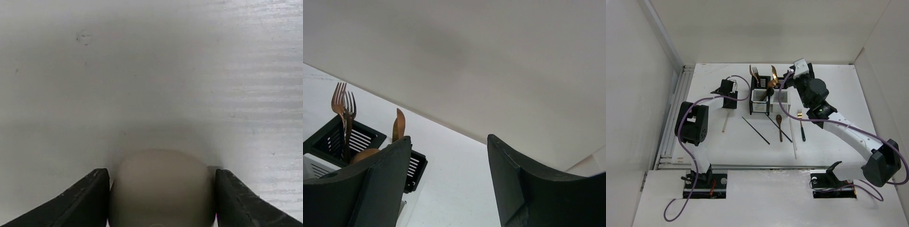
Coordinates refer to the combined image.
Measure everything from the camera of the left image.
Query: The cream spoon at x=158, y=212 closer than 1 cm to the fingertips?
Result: No.
